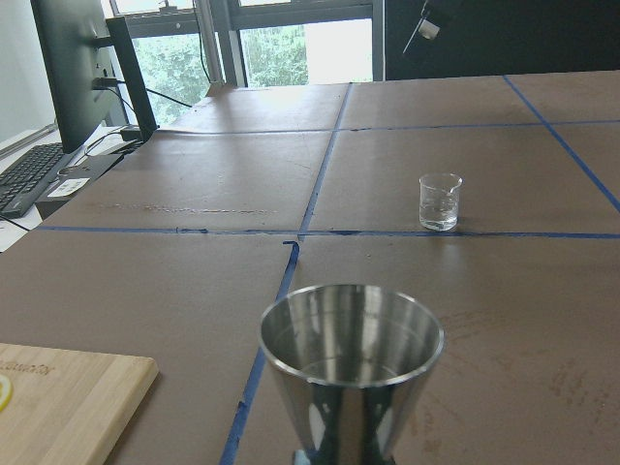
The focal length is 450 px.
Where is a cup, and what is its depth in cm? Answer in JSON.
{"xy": [436, 213], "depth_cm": 55.7}
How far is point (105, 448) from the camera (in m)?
0.325
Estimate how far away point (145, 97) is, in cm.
104.5
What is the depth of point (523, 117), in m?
0.886
